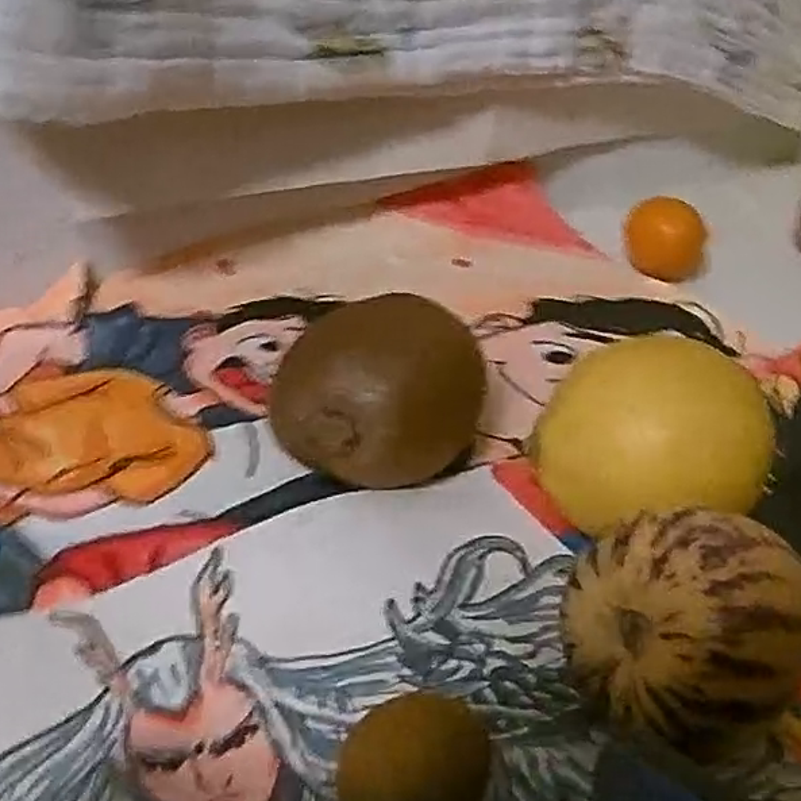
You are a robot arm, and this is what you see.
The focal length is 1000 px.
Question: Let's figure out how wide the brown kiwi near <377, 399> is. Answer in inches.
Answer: 2.3 in

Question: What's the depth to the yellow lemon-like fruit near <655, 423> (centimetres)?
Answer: 22.4 cm

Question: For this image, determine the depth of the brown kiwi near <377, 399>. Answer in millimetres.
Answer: 252 mm

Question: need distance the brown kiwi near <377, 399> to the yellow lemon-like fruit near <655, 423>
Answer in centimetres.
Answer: 7.0 cm

